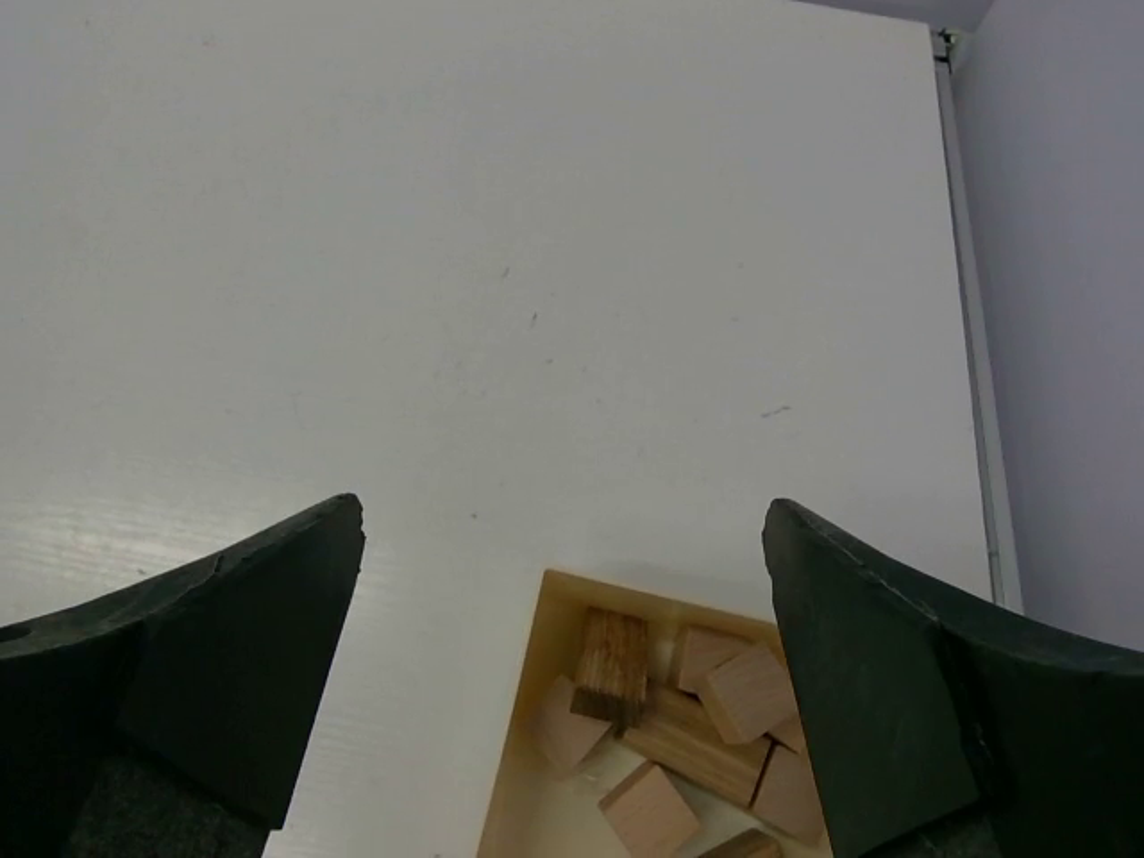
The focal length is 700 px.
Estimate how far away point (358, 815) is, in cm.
30.6
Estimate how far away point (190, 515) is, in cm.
34.9
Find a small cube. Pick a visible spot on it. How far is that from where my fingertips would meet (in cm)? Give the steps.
Where the fingertips would meet: at (561, 512), depth ≈ 14.9 cm
Small cube: at (748, 696), depth ≈ 28.2 cm
Forward = object depth - fingertip depth = 28.2 - 14.9 = 13.3 cm
Right of the fingertips ≈ 7.0 cm
Down from the fingertips ≈ 9.1 cm
Total distance = √(forward² + right² + down²) = √(13.3² + 7.0² + 9.1²) = 17.6 cm
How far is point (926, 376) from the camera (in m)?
0.413
